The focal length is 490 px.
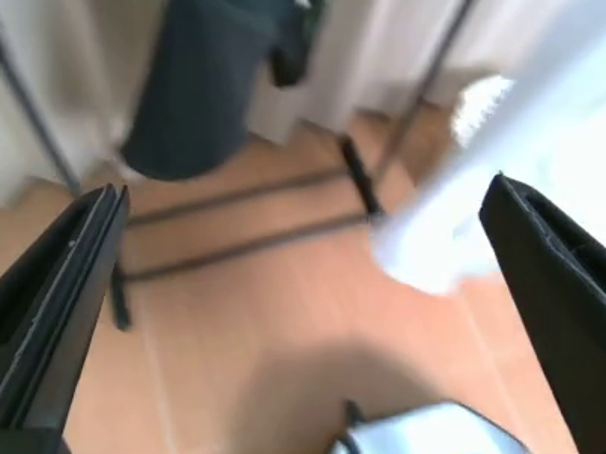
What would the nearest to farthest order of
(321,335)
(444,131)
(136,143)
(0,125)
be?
(136,143), (0,125), (321,335), (444,131)

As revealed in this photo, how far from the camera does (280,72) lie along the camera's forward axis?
0.851 m

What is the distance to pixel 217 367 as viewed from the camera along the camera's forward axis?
1227 millimetres

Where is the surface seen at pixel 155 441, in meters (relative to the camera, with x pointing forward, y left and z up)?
(1.125, 0.341, -0.495)

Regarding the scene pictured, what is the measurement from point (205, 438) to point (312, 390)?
0.279m

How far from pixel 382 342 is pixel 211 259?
504 millimetres

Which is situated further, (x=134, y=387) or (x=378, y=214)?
(x=378, y=214)

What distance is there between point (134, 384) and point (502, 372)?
3.062 feet

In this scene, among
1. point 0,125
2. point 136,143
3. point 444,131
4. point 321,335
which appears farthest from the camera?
point 444,131

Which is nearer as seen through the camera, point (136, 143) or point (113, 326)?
point (136, 143)

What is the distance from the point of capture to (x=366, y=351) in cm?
129.6

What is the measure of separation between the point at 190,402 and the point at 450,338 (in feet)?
2.265

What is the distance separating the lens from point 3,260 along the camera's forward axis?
125.5 cm

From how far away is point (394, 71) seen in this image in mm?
1432

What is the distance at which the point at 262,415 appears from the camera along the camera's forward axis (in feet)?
3.898

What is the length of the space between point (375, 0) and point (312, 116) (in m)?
0.466

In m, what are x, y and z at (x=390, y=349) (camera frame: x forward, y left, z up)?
(1.306, -0.223, -0.316)

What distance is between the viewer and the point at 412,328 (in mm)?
1340

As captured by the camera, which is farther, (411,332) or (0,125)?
(411,332)

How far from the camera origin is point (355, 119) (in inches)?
62.97

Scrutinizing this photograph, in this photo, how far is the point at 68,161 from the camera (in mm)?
1252

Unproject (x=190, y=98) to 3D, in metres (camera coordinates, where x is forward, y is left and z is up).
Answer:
(0.580, 0.135, 0.154)

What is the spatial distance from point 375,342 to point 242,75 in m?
0.883
